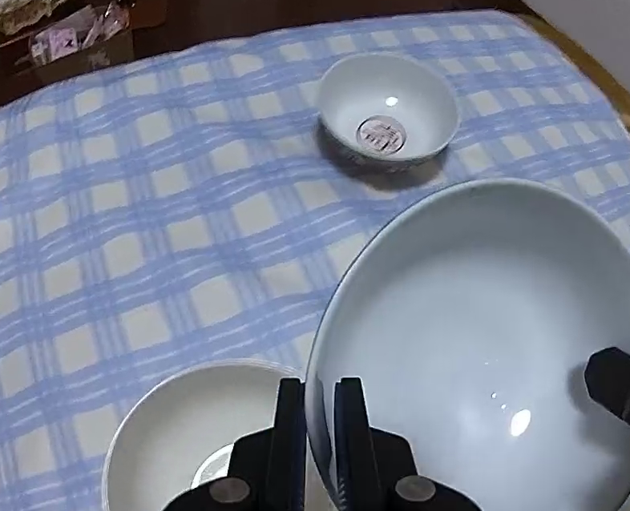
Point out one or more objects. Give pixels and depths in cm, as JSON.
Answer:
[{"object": "blue-and-white checked cloth", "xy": [48, 257], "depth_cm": 32.7}, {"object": "white bowl", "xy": [184, 465], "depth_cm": 24.3}]

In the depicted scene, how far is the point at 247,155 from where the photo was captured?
38.2cm

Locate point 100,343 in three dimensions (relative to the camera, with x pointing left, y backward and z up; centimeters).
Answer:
(14.1, -29.9, -5.7)

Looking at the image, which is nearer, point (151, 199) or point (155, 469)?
point (155, 469)

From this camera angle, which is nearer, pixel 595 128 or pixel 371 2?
pixel 595 128

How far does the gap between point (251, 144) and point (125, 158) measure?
0.343 feet

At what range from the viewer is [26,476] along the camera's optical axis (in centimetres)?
25.0

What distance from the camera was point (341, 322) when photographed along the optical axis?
0.127 m

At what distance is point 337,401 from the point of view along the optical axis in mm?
110

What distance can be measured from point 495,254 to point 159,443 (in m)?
0.190

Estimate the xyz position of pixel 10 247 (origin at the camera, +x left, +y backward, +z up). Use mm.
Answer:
(234, -329, 8)

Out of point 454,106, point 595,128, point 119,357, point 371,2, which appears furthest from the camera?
point 371,2

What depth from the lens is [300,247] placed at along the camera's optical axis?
1.142 feet

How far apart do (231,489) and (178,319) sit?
9.73 inches

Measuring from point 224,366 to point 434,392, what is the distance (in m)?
0.124

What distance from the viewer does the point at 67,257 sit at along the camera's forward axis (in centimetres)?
32.9

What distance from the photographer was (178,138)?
1.281 feet

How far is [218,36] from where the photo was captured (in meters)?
1.185
